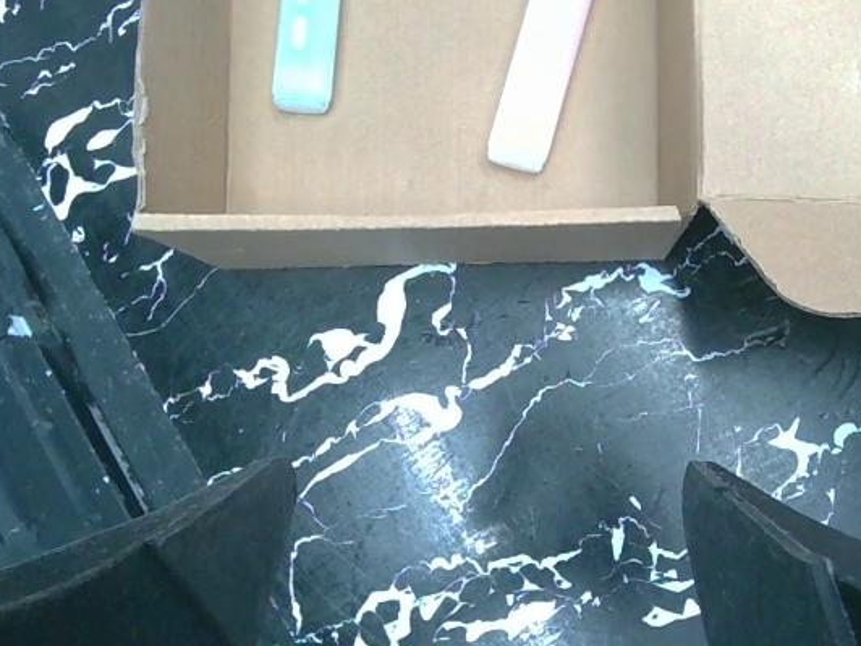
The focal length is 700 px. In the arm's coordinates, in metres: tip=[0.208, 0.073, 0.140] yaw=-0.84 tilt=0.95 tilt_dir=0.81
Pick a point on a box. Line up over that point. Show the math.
Box: at (415, 177)
Spot straight below the gripper: (529, 461)
Gap right in the image ≈ -0.046 m
Gap up in the image ≈ 0.115 m
Image right, in the arm's axes = (cos(yaw), sin(yaw)) = (cos(-0.84), sin(-0.84)) = (0.667, -0.745)
Image up, in the arm's axes = (-sin(yaw), cos(yaw)) = (0.745, 0.667)
Move = gap right * image right + gap up * image up = -0.046 * (0.667, -0.745) + 0.115 * (0.745, 0.667) = (0.055, 0.111) m
Target = tip + move = (0.208, 0.073) + (0.055, 0.111) = (0.263, 0.184) m
Distance to move = sqrt(0.055^2 + 0.111^2) = 0.124 m
Lined up before the move (within 0.02 m)? 0.124 >= 0.02, so no
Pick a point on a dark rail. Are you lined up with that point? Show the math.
Dark rail: at (10, 323)
Spot straight below the gripper: (529, 461)
Gap right in the image ≈ -0.231 m
Gap up in the image ≈ 0.061 m
Image right, in the arm's axes = (cos(yaw), sin(yaw)) = (cos(-0.84), sin(-0.84)) = (0.667, -0.745)
Image up, in the arm's axes = (-sin(yaw), cos(yaw)) = (0.745, 0.667)
Move = gap right * image right + gap up * image up = -0.231 * (0.667, -0.745) + 0.061 * (0.745, 0.667) = (-0.109, 0.213) m
Target = tip + move = (0.208, 0.073) + (-0.109, 0.213) = (0.099, 0.286) m
Distance to move = sqrt((-0.109)^2 + 0.213^2) = 0.239 m
Lined up (within 0.02 m)? 0.239 >= 0.02, so no
